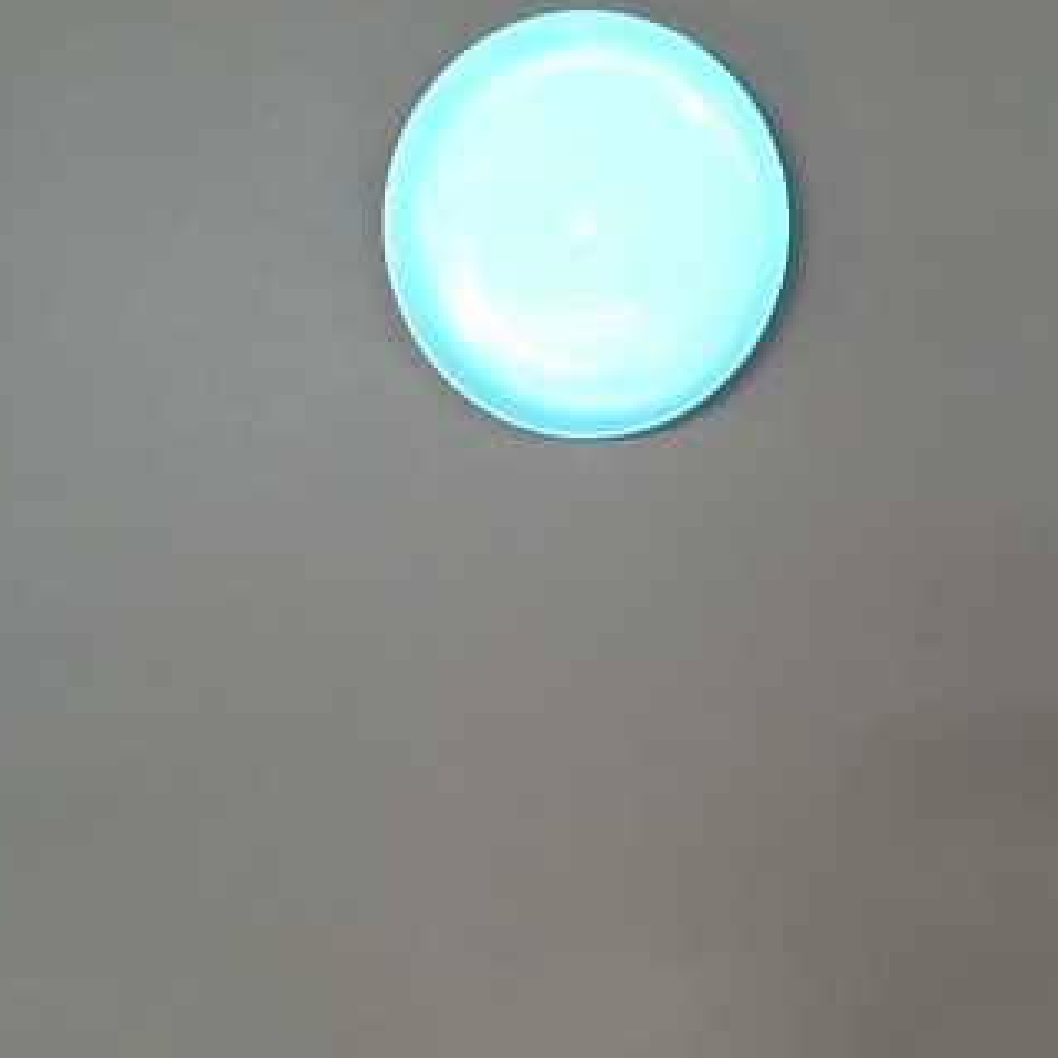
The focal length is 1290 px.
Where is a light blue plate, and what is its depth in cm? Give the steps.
Position in the image: (588, 203)
Edges: (587, 11), (587, 436)
Size in pixels = 436 - 11 = 425 px
Actual size ≈ 18.6 cm
Distance from the camera = focal length · actual size / size in pixels = 1290 · 18.6 / 425 = 56.5 cm
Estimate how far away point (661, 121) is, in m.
0.58
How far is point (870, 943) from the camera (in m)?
0.66
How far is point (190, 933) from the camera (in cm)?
68.2
